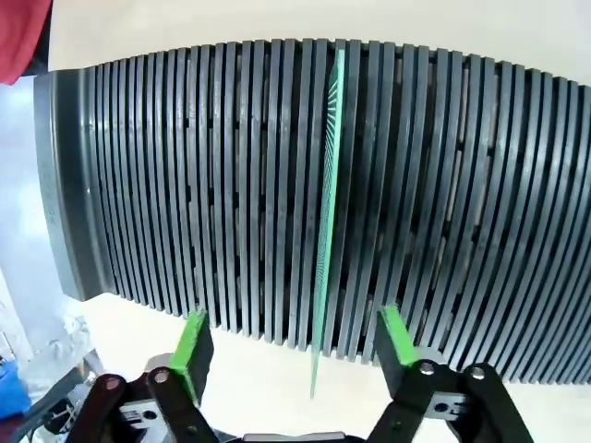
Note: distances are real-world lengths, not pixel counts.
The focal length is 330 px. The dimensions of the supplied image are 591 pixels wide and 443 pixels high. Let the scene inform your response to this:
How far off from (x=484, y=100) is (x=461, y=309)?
109mm

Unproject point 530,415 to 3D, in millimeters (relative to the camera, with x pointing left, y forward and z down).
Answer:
(-180, 179, 144)

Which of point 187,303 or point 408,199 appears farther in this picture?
point 187,303

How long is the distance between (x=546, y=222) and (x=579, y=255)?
0.032 metres

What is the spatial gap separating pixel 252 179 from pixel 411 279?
0.325 feet

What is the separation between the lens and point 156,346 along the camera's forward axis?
274 mm

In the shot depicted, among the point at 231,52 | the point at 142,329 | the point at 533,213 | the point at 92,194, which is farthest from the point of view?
the point at 142,329

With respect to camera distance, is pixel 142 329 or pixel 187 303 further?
pixel 142 329

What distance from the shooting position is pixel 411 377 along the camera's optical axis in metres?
0.095

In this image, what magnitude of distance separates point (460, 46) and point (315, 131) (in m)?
0.090

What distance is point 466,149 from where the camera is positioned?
138 mm

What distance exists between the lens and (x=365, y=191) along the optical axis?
15.9 centimetres

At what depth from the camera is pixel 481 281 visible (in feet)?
0.507

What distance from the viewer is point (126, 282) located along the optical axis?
234mm

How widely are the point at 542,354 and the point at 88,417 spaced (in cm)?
23.1

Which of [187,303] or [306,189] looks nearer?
[306,189]

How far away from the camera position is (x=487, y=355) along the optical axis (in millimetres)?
170

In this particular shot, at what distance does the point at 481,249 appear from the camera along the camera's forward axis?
0.493 ft

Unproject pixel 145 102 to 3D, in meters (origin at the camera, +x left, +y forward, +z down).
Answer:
(0.091, 0.180, -0.075)

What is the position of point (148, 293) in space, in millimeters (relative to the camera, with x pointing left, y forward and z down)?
(109, 230, 49)

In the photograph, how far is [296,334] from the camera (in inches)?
8.06

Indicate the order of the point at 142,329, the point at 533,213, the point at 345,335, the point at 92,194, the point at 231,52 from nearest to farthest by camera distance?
the point at 533,213, the point at 231,52, the point at 345,335, the point at 92,194, the point at 142,329
